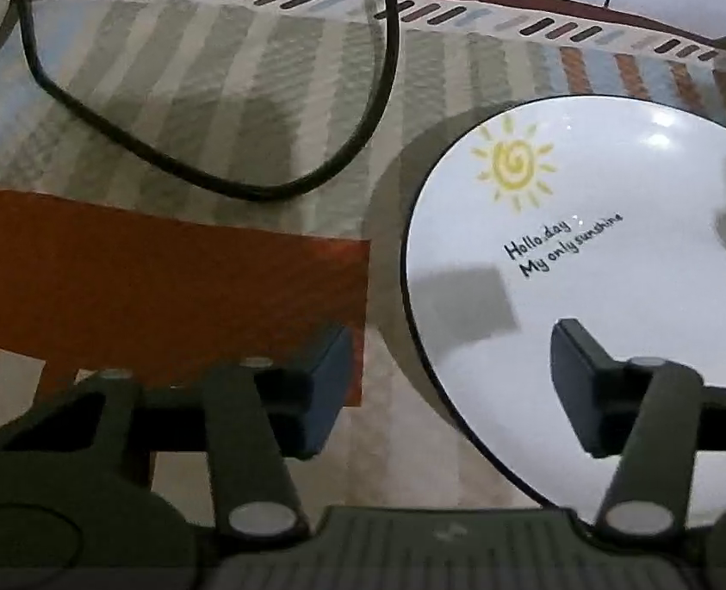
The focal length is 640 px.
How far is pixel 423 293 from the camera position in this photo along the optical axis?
0.213 m

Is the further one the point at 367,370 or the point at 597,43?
the point at 597,43

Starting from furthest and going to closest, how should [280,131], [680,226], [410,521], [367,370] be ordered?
[280,131]
[680,226]
[367,370]
[410,521]

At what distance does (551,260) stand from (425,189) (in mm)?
56

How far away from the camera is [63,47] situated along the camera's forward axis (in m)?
0.306

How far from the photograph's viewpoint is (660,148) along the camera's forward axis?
26.2 centimetres

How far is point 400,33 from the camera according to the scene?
1.088 ft

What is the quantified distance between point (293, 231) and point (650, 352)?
0.142 metres

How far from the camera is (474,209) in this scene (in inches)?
9.25

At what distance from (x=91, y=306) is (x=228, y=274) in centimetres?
5.3

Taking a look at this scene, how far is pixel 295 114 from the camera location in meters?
0.285

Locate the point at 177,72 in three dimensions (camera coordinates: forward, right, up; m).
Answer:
(0.294, -0.093, 0.105)

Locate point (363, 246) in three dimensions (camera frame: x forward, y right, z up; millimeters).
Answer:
(247, 0, 18)

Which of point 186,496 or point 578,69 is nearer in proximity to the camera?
point 186,496

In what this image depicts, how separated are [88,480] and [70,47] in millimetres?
307

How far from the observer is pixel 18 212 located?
0.789 feet

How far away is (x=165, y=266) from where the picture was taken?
23.3 centimetres

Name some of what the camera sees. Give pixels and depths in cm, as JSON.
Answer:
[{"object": "striped mat", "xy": [233, 100], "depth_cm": 28.7}, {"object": "white sun plate", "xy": [647, 255], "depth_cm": 24.2}]
